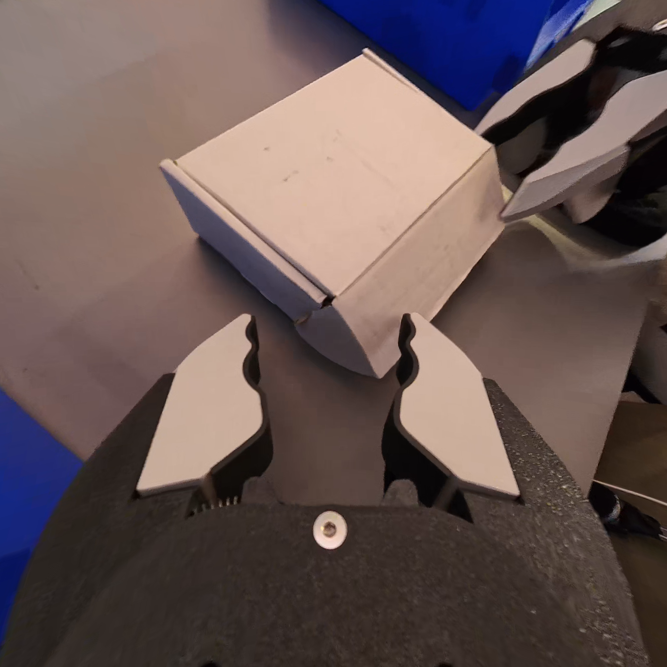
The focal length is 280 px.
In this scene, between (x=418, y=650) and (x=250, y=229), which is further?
(x=250, y=229)

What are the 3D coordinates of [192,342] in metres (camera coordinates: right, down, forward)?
(-0.082, 0.005, 0.162)

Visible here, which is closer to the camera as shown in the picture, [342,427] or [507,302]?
[342,427]

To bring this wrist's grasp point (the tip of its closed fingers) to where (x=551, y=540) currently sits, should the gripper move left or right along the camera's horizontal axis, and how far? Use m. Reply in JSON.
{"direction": "right", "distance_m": 0.042}

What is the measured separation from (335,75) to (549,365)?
0.235 metres

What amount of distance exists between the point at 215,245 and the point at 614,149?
8.48 inches

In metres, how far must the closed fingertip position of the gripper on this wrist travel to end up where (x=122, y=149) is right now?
0.193

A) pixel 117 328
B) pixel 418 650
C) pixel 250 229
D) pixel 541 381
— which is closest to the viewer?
pixel 418 650

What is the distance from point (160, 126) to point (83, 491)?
0.246 metres

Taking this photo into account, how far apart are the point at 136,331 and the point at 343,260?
0.125 metres

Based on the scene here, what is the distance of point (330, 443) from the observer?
15.8cm

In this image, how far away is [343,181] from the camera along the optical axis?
0.464 ft

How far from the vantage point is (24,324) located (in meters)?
0.150

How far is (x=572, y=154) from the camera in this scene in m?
0.148

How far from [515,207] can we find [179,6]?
0.333 metres

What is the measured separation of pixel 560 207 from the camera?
0.249 metres

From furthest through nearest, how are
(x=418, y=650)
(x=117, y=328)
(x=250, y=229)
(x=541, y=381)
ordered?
(x=541, y=381), (x=117, y=328), (x=250, y=229), (x=418, y=650)

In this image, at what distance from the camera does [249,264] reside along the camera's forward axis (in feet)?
0.486

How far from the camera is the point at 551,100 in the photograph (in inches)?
6.80

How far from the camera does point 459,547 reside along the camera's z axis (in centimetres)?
4.7

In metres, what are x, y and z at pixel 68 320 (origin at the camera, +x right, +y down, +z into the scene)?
(-0.146, -0.007, 0.154)

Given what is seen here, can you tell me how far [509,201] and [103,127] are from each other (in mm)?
275

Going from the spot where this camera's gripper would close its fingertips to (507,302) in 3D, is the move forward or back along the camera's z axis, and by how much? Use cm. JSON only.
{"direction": "forward", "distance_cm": 6.5}

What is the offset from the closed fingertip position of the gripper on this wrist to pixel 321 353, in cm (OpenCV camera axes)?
(-0.6, 2.1, 2.9)

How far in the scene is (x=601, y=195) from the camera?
17.0 cm

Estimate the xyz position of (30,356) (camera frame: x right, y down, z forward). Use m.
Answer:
(-0.158, 0.012, 0.146)

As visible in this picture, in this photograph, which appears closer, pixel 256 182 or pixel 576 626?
pixel 576 626
